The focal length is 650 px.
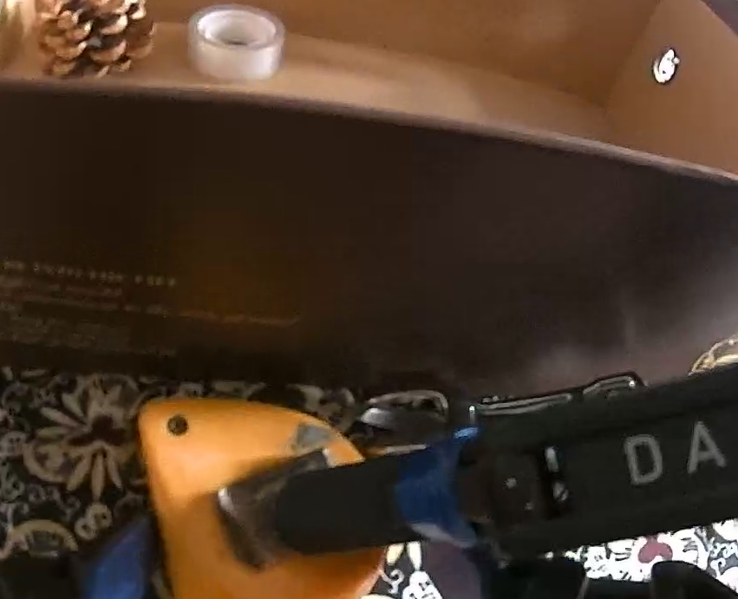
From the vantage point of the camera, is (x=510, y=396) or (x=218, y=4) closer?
(x=510, y=396)

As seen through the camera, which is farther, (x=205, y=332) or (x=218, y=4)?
(x=218, y=4)

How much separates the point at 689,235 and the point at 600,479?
7.5cm

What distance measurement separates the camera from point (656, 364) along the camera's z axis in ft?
0.612

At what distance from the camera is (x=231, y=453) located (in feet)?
0.495

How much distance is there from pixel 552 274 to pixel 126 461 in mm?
119

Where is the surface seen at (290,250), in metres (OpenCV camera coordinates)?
(-0.015, -0.010, 0.123)

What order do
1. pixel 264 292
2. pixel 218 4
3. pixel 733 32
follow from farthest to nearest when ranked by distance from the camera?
pixel 218 4 > pixel 733 32 > pixel 264 292

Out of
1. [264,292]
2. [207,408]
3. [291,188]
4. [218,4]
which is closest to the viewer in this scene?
[291,188]

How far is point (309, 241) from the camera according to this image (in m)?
0.121

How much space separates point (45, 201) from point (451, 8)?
258 mm

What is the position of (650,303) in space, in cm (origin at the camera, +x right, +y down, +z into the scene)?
(7.1, 0.0, 15.3)

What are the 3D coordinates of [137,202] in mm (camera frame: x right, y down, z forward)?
(-40, -17, 106)

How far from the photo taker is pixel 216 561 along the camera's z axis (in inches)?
5.38

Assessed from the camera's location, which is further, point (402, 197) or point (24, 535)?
point (24, 535)

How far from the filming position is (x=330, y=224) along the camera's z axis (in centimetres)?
11.6

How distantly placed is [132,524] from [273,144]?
0.081 meters

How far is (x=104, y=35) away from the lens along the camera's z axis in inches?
9.25

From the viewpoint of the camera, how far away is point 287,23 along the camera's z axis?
0.301m

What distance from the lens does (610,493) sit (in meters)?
0.074

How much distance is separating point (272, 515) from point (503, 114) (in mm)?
240

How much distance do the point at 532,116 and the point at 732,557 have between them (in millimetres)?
228

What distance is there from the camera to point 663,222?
12.1 cm
